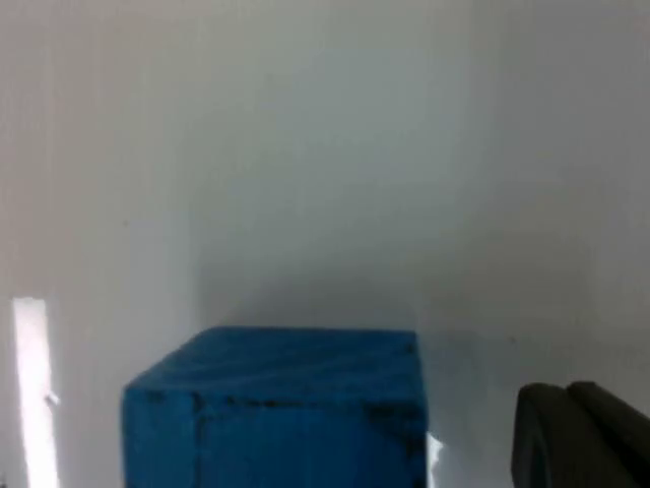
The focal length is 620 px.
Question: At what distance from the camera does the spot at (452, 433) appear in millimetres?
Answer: about 152 mm

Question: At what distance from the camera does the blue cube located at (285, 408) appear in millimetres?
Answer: about 104 mm

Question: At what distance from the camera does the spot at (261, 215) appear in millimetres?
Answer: about 154 mm

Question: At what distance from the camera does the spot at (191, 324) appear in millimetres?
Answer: about 160 mm

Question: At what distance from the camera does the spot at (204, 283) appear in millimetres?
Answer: about 158 mm

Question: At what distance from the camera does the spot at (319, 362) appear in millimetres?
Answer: about 126 mm

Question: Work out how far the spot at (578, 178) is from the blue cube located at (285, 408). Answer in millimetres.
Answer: about 87 mm

